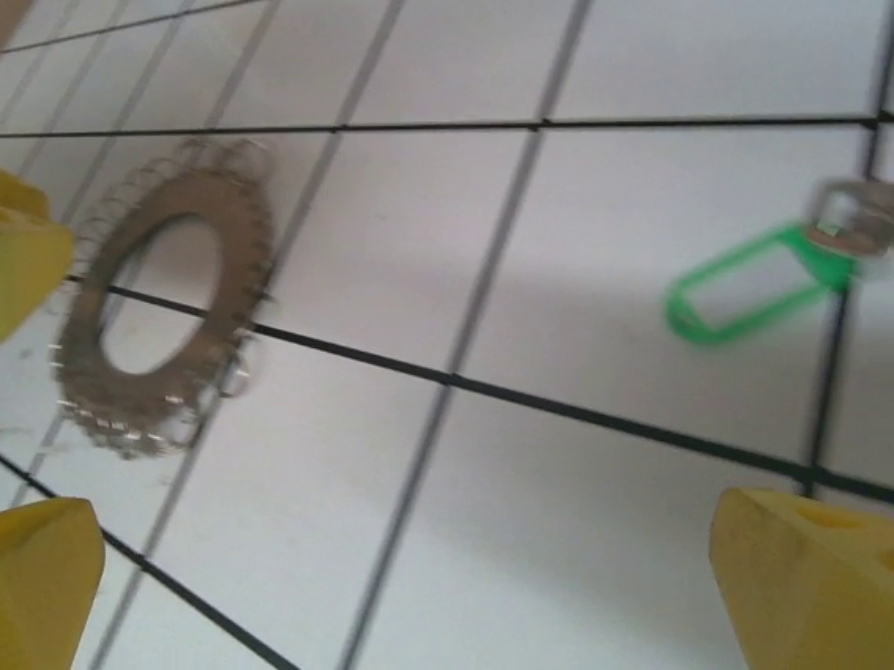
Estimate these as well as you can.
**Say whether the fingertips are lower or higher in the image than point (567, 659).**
The fingertips are higher in the image.

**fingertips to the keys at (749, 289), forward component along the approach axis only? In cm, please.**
Around 8.4 centimeters to go.

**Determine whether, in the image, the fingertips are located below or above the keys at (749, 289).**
The fingertips appear below the keys at (749, 289) in the image.

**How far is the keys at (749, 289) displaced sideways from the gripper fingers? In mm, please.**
I'd say 96 millimeters to the right.

